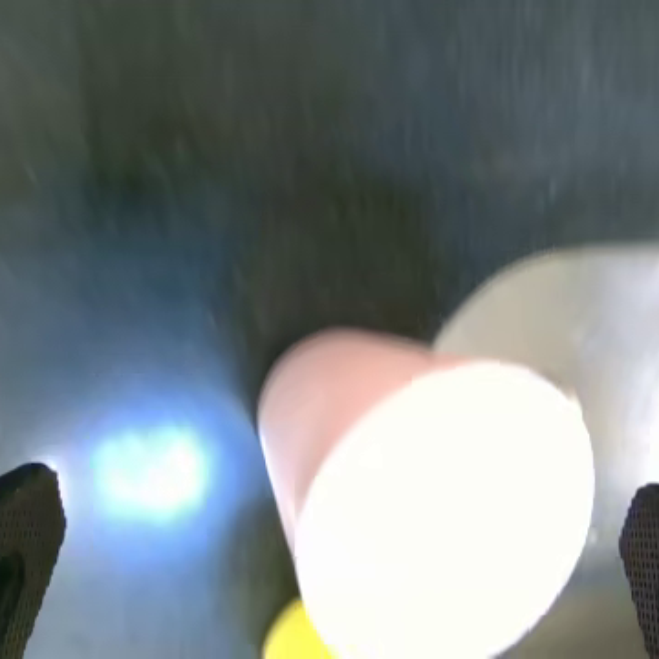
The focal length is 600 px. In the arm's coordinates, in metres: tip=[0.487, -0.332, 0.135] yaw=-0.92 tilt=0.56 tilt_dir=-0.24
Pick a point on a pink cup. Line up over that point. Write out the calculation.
Pink cup: pixel (425, 486)
Spot straight below the gripper: (192, 403)
Error right in the image ≈ 0.033 m
Error up in the image ≈ 0.000 m
Image right, in the arm's axes = (cos(yaw), sin(yaw)) = (cos(-0.92), sin(-0.92)) = (0.606, -0.796)
Image up, in the arm's axes = (-sin(yaw), cos(yaw)) = (0.796, 0.606)
Move = error right × image right + error up × image up = 0.033 × (0.606, -0.796) + 0.000 × (0.796, 0.606) = (0.020, -0.026) m
New position = tip + move = (0.487, -0.332) + (0.020, -0.026) = (0.507, -0.358) m
Distance to move = √(0.020² + (-0.026)²) = 0.033 m
Lined up before the move (within 0.02 m)? 0.033 ≥ 0.02, so no
